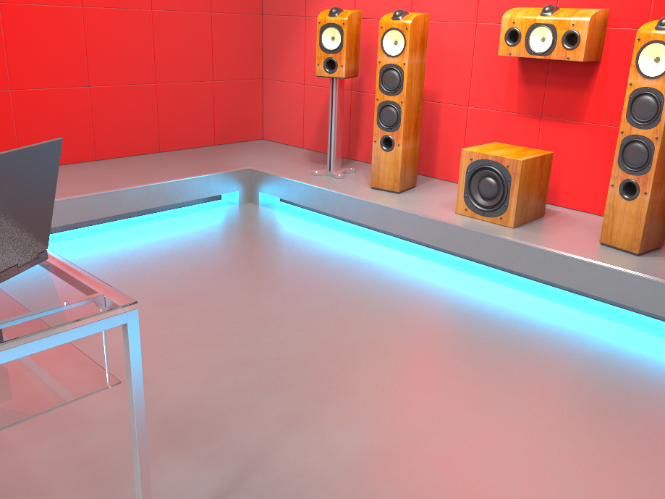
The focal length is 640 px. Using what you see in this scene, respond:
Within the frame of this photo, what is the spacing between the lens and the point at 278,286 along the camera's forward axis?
313 cm

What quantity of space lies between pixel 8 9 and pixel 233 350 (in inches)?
107

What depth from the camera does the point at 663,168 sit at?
2.86 metres

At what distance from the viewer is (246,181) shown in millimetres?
4440

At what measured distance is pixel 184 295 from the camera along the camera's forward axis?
2.99 metres

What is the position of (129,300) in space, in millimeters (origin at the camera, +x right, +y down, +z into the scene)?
(-401, 100, 1278)

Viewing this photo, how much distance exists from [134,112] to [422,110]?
2.03 metres

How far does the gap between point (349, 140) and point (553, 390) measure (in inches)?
114

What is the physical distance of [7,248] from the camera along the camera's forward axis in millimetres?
1304

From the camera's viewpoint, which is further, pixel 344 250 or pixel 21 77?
pixel 21 77

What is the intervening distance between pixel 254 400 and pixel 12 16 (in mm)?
3013

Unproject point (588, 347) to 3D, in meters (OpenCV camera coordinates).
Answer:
(1.06, 0.40, 2.63)

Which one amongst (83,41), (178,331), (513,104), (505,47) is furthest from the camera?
(83,41)

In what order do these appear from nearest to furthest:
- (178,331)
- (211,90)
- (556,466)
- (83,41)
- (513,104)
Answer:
(556,466)
(178,331)
(513,104)
(83,41)
(211,90)

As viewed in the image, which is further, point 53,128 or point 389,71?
point 53,128

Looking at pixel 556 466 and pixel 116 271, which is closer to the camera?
pixel 556 466

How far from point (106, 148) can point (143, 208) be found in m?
0.85

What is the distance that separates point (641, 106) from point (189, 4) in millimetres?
3246

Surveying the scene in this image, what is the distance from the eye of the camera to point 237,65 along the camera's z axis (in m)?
5.10

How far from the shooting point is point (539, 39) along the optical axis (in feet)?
11.2

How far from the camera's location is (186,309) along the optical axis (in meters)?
2.85

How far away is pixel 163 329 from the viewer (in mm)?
2659

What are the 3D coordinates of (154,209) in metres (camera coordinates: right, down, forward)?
(-1.16, -0.26, 4.20)
